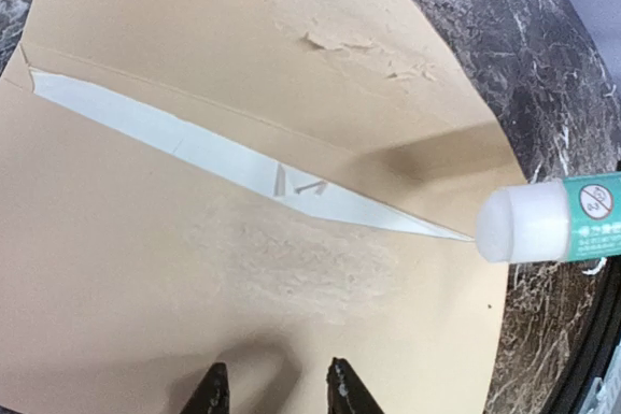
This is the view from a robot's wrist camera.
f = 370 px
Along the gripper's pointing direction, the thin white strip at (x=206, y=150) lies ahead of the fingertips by 1.7 inches.
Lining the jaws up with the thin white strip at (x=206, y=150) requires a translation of 0.9 inches left and 2.0 inches up.
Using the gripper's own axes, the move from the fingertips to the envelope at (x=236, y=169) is 0.5 inches left, 1.7 inches up and 1.7 inches forward.
